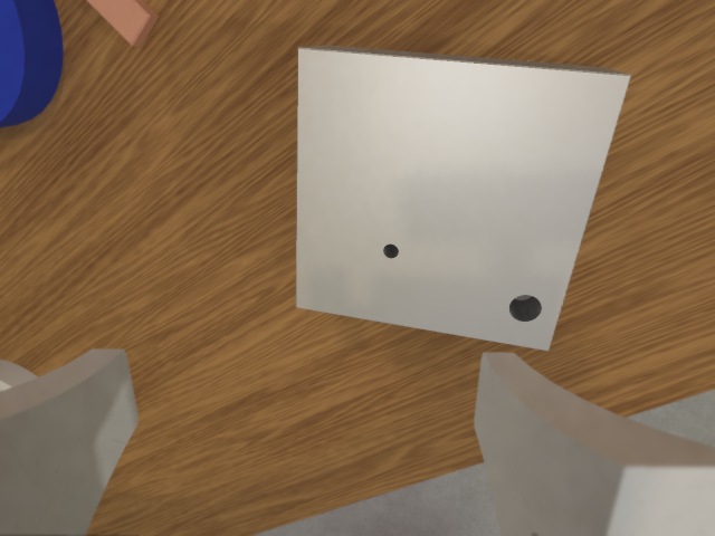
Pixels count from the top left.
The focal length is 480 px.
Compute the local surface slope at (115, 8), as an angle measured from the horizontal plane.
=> 0°
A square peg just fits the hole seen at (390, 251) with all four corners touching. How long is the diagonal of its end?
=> 0.7 centimeters
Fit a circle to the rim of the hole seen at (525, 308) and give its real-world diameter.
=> 1.3 centimeters
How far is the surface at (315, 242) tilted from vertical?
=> 90°
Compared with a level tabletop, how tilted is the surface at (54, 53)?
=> 90°
